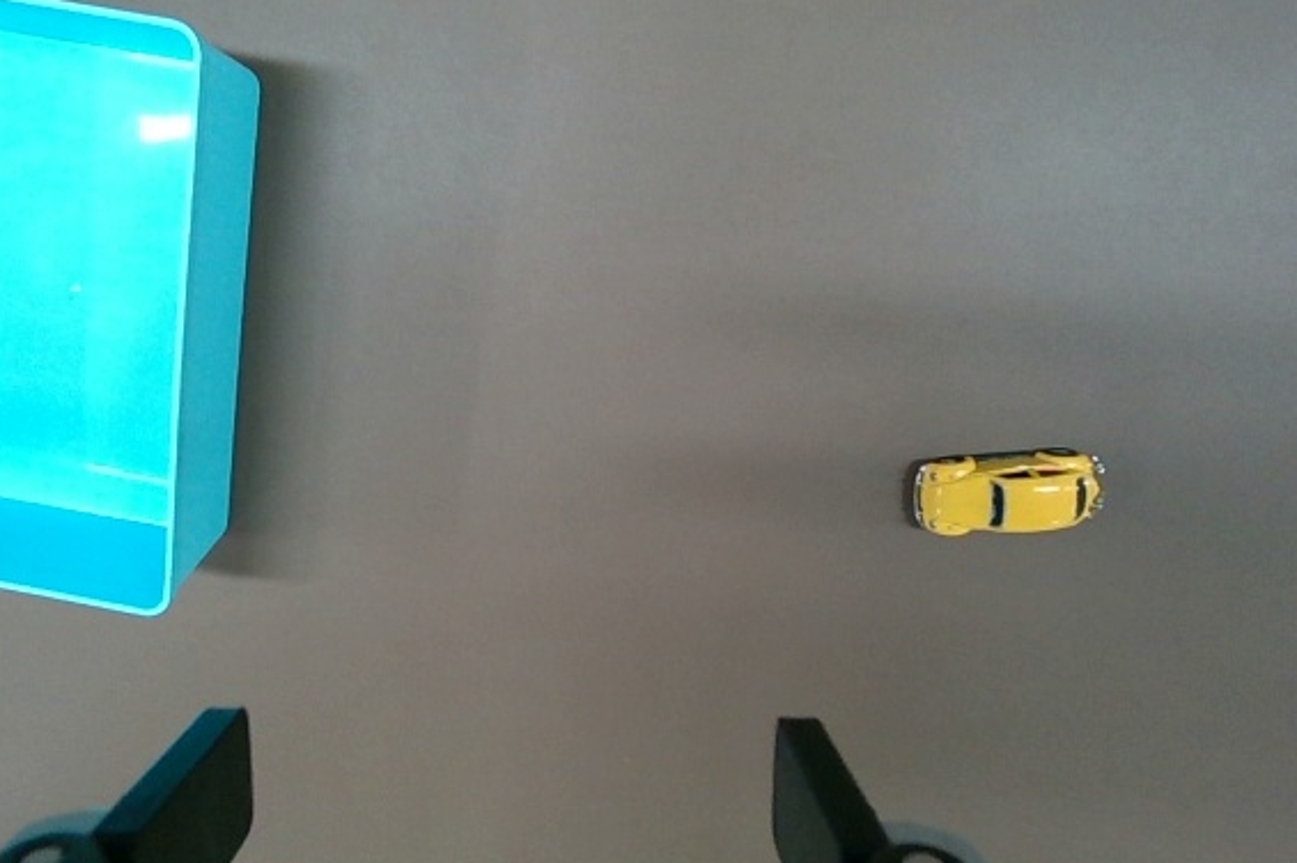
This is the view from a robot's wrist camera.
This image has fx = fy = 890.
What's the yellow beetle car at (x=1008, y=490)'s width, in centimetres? 4.8 centimetres
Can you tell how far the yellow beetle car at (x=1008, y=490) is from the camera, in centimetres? 53.1 centimetres
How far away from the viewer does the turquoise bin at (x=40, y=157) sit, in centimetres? 54.9 centimetres
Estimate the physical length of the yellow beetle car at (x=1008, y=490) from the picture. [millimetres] 111 millimetres
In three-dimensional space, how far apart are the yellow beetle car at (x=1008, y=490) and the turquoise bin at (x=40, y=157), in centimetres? 62.8 centimetres
